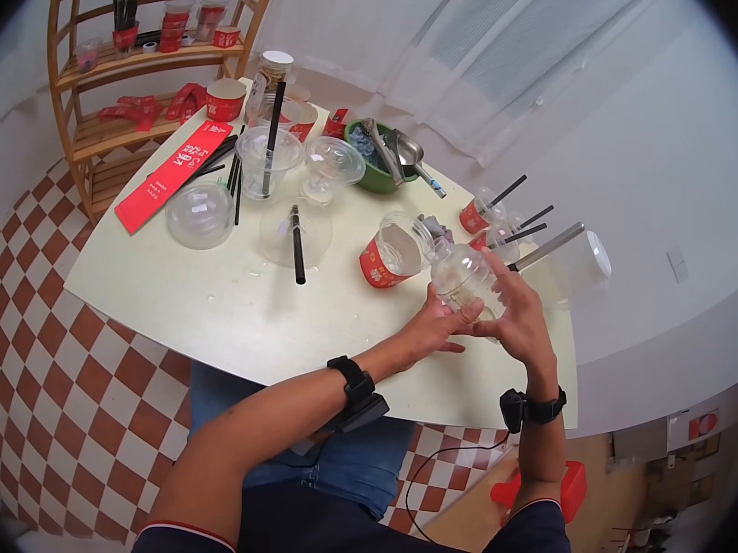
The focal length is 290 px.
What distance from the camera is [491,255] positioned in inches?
14.06

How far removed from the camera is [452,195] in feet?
2.248

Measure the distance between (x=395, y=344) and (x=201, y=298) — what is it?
0.250 metres

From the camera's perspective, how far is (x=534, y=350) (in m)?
0.305

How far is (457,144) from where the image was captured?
4.715ft

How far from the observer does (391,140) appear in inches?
21.89

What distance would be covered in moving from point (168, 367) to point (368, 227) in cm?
91.8

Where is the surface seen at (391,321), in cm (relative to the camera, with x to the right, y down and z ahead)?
(3.4, 7.1, 43.9)

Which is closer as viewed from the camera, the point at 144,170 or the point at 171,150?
the point at 144,170

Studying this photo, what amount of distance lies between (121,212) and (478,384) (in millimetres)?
646

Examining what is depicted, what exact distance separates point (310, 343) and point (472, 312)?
0.701 feet

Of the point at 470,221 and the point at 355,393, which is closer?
the point at 355,393

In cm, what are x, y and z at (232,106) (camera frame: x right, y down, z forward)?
(-24.7, -31.4, 40.8)

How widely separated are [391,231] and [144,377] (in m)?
1.004

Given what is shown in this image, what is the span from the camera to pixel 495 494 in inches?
47.72

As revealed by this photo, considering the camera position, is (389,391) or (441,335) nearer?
(441,335)

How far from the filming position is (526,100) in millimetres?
1136

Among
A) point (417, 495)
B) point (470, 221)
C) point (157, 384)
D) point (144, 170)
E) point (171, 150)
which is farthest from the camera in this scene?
point (417, 495)

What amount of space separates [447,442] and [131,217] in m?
1.525

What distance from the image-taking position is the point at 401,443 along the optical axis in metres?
0.578

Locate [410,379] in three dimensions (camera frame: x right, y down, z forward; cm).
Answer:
(6.3, 15.4, 40.5)

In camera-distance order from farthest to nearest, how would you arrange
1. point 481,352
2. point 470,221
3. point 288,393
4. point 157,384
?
point 157,384, point 470,221, point 481,352, point 288,393

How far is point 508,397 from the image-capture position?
331 mm
